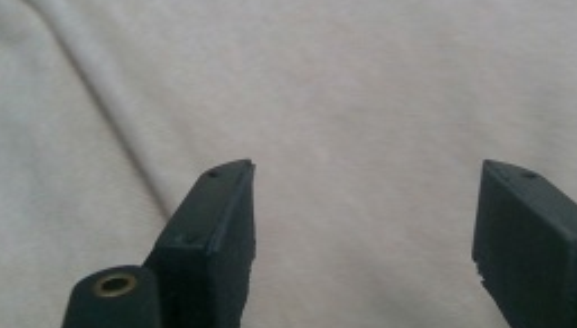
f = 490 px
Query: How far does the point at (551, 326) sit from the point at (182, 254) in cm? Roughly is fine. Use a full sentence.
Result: The real-world distance between the point at (182, 254) and the point at (551, 326) is approximately 6 centimeters.
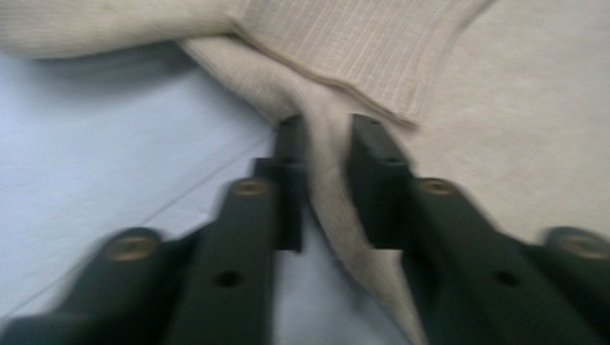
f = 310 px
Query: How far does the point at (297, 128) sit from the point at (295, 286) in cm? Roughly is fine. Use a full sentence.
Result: The real-world distance between the point at (295, 286) and the point at (297, 128) is approximately 5 centimeters.
